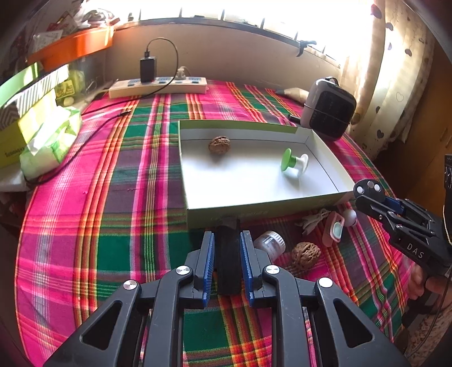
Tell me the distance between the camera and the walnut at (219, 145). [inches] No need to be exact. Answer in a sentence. The range from the camera to the walnut at (219, 145) is 9 inches.
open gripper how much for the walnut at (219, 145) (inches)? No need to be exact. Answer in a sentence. The true width of the walnut at (219, 145) is 1 inch.
